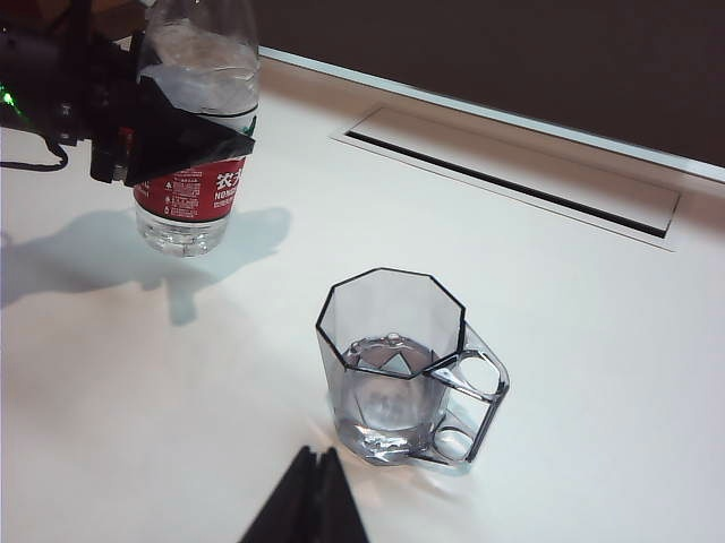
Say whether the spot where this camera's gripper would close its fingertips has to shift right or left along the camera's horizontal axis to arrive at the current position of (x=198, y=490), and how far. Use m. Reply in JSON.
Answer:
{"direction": "left", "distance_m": 0.091}

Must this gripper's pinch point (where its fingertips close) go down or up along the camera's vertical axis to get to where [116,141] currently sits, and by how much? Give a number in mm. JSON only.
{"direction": "up", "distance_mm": 112}

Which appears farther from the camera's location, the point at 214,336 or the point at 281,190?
the point at 281,190

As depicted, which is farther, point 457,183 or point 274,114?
point 274,114

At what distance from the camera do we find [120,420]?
1.115ft

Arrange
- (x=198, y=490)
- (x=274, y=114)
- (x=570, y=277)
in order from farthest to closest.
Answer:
(x=274, y=114) > (x=570, y=277) > (x=198, y=490)

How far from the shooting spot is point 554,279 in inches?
17.47

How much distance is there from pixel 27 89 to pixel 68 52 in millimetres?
30

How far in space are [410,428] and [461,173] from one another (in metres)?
0.35

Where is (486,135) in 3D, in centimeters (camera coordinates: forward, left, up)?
(63.4, -14.4, 16.6)

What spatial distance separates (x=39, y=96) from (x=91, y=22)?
0.05 m

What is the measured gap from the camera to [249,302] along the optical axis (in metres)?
0.42

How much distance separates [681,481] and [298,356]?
0.845ft

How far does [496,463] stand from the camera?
12.55 inches

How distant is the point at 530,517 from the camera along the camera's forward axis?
0.966 ft

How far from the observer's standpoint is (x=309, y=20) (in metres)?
0.71

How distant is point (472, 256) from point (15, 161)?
519mm

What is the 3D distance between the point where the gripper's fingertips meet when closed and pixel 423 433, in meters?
0.22

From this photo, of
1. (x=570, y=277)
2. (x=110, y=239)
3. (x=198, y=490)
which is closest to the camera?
(x=198, y=490)

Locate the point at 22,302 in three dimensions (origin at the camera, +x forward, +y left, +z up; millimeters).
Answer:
(419, 281, -27)

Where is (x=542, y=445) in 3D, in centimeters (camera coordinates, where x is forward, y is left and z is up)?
(32.8, -11.0, -11.1)

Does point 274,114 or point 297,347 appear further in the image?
point 274,114

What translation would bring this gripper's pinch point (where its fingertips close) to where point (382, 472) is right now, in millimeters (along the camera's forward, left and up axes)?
(218, -17, -86)

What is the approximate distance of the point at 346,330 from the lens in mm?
314

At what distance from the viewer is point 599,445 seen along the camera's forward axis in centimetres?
32.8

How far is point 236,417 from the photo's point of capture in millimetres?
342

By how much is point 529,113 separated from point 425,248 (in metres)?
0.27
